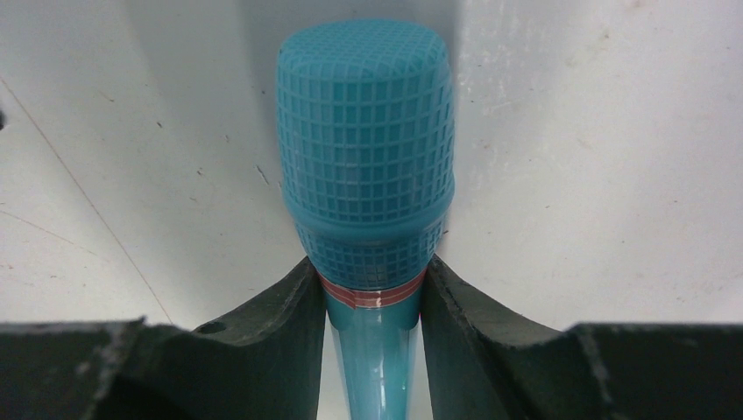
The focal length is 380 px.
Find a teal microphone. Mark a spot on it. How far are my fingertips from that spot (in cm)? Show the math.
Where the fingertips would meet: pixel (373, 255), depth ≈ 14.9 cm
Teal microphone: pixel (364, 107), depth ≈ 7.2 cm
Ahead = object depth - fingertip depth = 7.2 - 14.9 = -7.7 cm
Right of the fingertips ≈ -0.1 cm
Down from the fingertips ≈ -3.7 cm
Straight-line distance = sqrt(ahead^2 + right^2 + down^2) = sqrt((-7.7)^2 + (-0.1)^2 + (-3.7)^2) = 8.5 cm
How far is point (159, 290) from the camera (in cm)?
16.7
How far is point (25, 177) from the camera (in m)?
0.131
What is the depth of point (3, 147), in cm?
12.4
